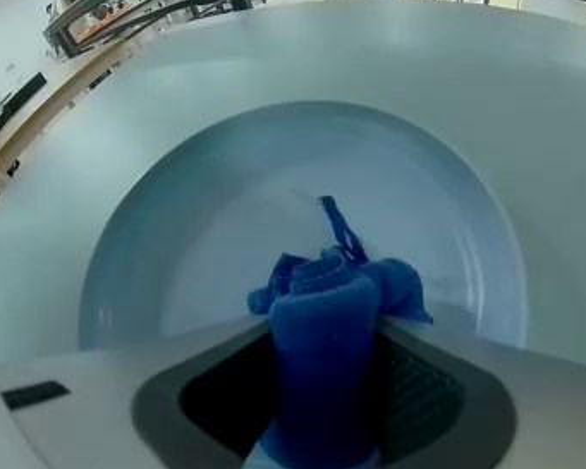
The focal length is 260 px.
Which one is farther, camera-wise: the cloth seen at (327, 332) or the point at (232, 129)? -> the point at (232, 129)
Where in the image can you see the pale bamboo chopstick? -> I can't see the pale bamboo chopstick here.
